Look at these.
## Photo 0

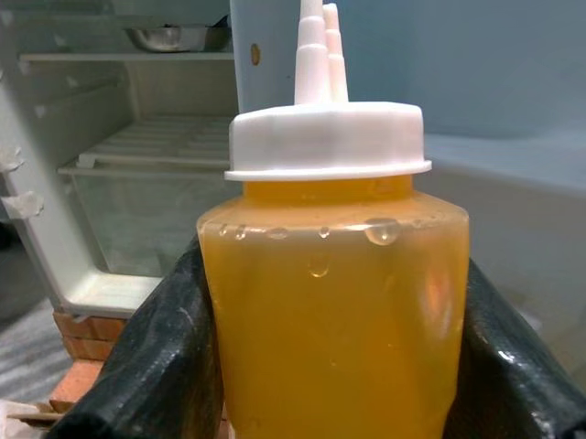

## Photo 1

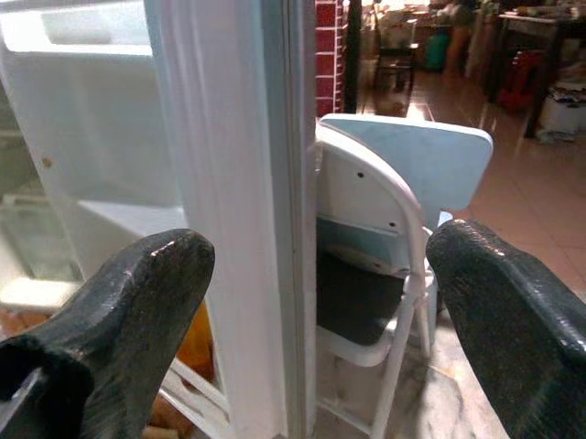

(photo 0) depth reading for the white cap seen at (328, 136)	60 mm
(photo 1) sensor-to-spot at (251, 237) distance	355 mm
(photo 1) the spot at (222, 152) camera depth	304 mm
